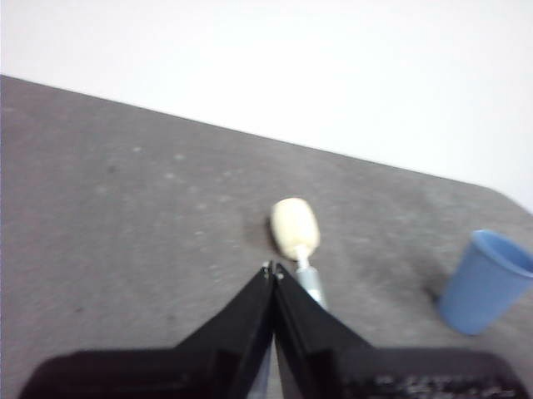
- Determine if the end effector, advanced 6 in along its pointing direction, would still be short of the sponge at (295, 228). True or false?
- True
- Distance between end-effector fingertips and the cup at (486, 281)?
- About 15.1 in
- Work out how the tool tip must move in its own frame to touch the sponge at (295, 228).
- Right 1.0 in; down 4.7 in; forward 12.1 in
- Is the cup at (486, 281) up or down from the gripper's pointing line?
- Down
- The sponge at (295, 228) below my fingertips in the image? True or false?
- False
